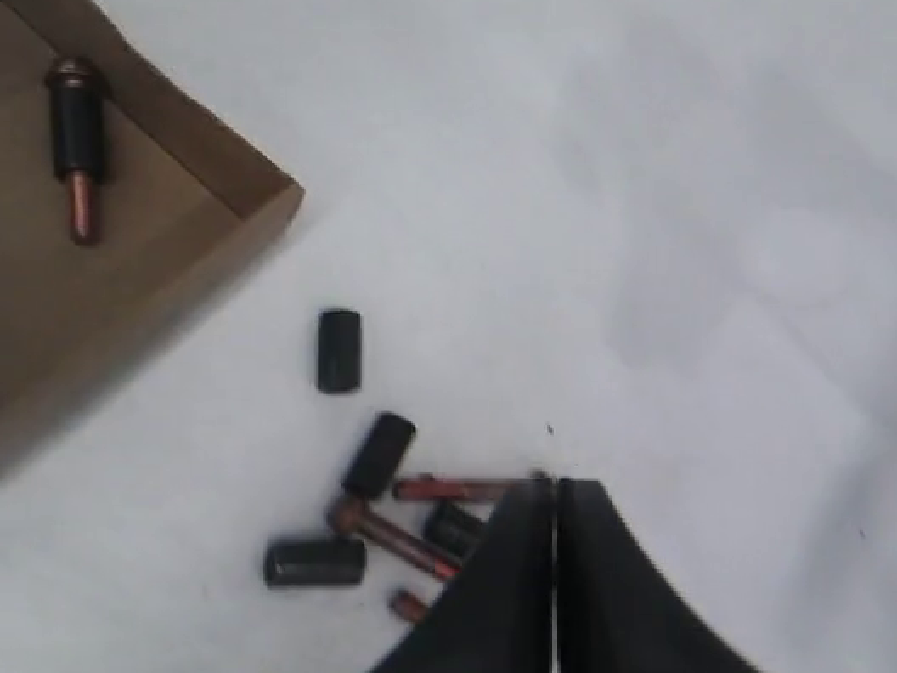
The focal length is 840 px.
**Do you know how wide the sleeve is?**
1.7 centimetres.

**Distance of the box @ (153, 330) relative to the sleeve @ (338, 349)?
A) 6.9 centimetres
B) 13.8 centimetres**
A

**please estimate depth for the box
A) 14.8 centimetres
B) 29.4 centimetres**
B

